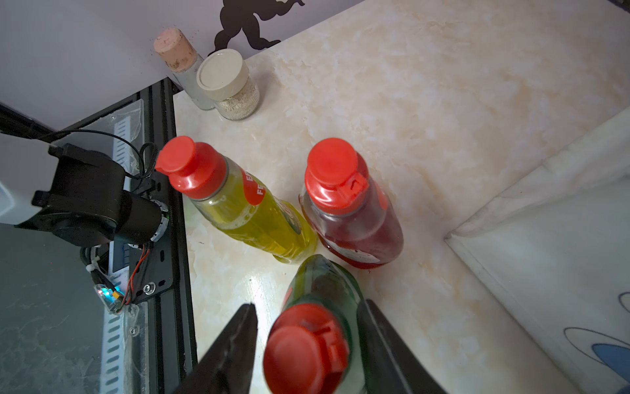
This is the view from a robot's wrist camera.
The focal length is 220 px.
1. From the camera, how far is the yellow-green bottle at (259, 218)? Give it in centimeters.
15.3 cm
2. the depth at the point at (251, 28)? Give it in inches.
18.2 in
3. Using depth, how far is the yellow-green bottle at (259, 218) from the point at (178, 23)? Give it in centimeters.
45.9 cm
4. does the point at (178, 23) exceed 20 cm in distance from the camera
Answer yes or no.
yes
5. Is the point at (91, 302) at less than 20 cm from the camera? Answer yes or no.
no
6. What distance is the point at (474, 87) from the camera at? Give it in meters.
0.317 m
